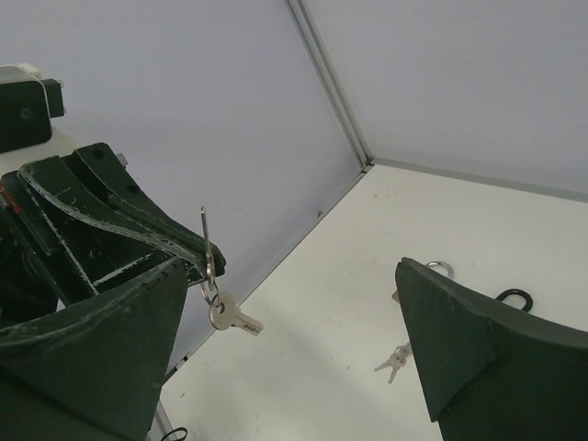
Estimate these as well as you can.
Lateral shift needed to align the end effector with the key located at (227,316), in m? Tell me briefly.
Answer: Something like 0.033m left.
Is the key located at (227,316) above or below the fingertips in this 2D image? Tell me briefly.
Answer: In the 2D image, the key located at (227,316) is below the fingertips.
